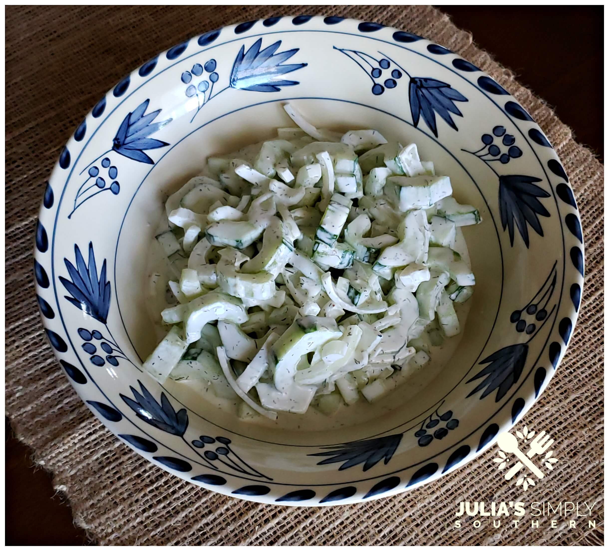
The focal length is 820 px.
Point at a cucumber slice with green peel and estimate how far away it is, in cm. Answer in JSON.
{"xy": [300, 346], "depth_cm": 33.6}
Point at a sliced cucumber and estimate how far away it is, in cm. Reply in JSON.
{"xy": [417, 190], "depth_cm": 35.9}
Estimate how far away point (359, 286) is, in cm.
35.0
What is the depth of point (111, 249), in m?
0.36
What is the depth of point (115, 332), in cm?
35.0
